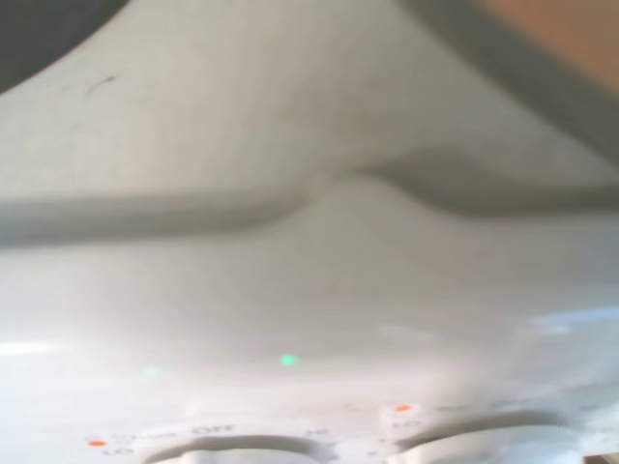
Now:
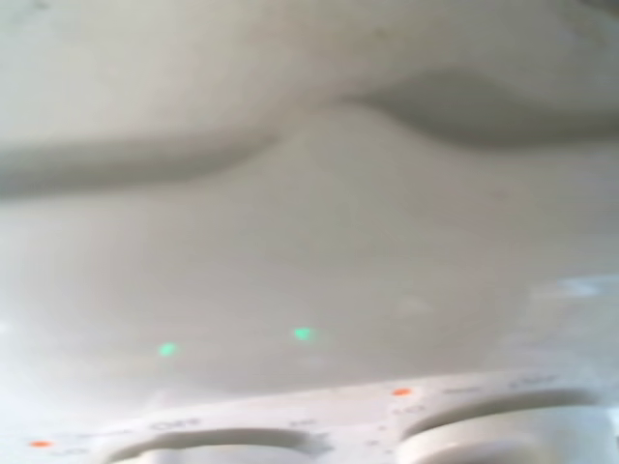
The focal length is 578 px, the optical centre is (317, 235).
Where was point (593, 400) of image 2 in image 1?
[563, 421]
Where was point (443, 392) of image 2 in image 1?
[436, 410]
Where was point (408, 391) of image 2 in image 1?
[407, 407]
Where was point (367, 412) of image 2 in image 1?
[371, 424]
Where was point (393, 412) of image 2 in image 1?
[393, 425]
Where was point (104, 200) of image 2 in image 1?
[176, 247]
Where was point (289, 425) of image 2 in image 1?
[305, 434]
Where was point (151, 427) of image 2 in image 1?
[191, 431]
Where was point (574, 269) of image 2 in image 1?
[540, 312]
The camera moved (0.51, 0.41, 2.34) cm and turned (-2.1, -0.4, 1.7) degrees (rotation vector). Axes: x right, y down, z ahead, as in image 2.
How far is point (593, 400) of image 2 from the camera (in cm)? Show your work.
In image 1: (563, 421)
Lens distortion: small
Corrected for the turn = (563, 421) rotated by (2.1, 0.4, -1.7) degrees = (570, 391)
Disparity in x = 570 − 593 = -23 px
Pixels from centre = 570 − 317 = 253 px
Depth = (focal length × move right − pixels from centre × move ahead) ÷ disparity = (578 × 0.51 − 253 × 2.34) ÷ (-23) = (294.78 − 592.02) ÷ (-23) = -297.24 ÷ (-23) = 12.9 cm
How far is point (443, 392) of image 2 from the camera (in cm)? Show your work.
In image 1: (436, 410)
Lens distortion: small
Corrected for the turn = (436, 410) rotated by (2.1, 0.4, -1.7) degrees = (444, 384)
Disparity in y = 384 − 392 = -8 px, too small to triangulate
Depth ≈ 11.4 cm
